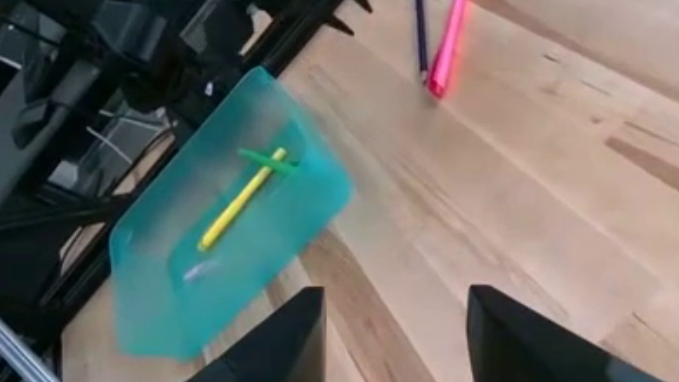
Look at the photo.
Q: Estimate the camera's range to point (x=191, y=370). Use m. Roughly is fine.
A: 0.52
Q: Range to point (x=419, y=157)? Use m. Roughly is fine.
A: 0.46
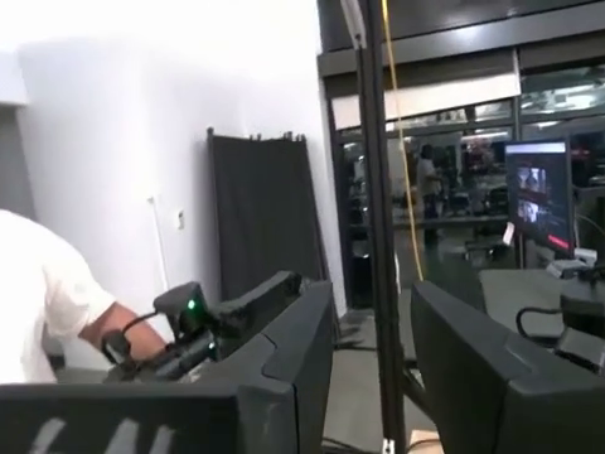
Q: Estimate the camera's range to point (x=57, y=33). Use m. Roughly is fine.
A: 2.91
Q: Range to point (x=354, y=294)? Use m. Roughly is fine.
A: 4.23
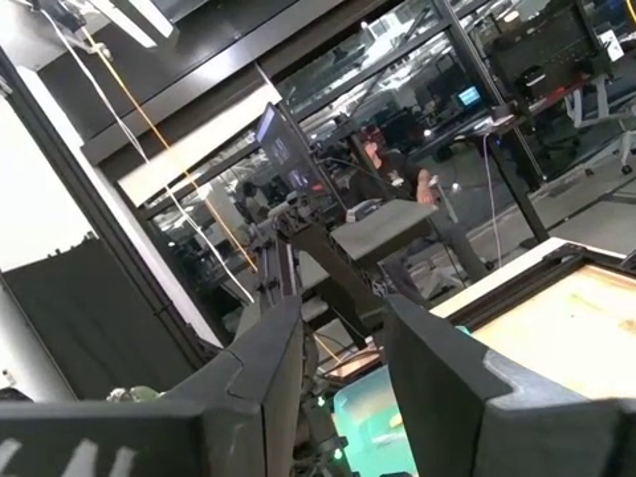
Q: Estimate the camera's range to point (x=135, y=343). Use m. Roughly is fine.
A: 3.24
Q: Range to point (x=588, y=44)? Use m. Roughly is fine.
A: 2.24
